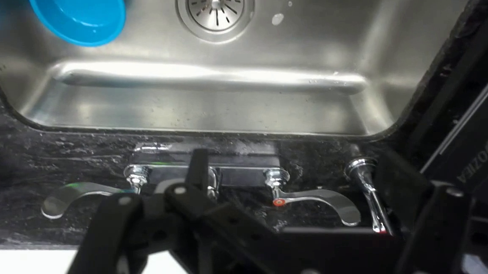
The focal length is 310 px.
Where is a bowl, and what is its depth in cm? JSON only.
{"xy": [78, 7], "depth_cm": 45.1}
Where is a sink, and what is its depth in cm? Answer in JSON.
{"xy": [229, 58], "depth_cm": 51.8}
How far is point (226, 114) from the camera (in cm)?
48.9
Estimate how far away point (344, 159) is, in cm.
49.9
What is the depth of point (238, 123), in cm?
47.9
